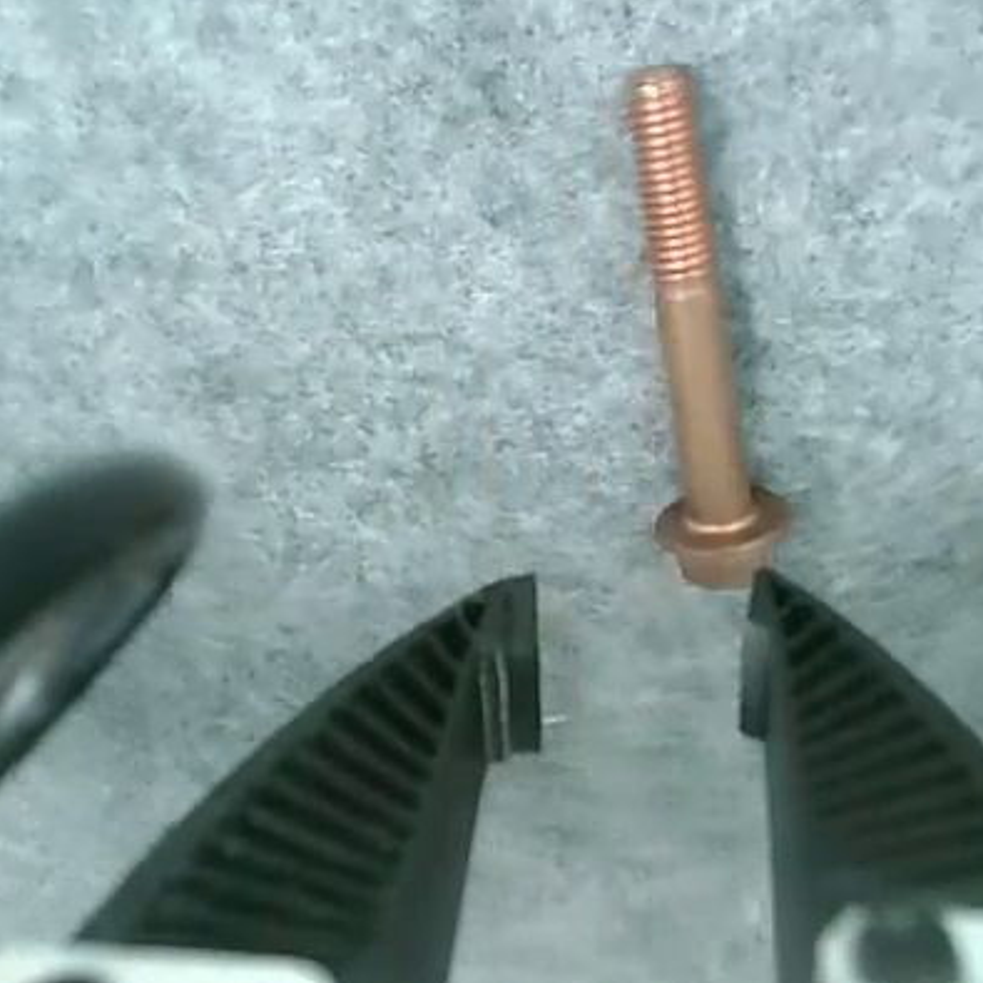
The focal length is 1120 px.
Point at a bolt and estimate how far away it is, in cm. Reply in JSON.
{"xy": [690, 324], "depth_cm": 16.0}
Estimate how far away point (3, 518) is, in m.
0.193
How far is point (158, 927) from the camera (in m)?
0.081
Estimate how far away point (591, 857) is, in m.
0.217
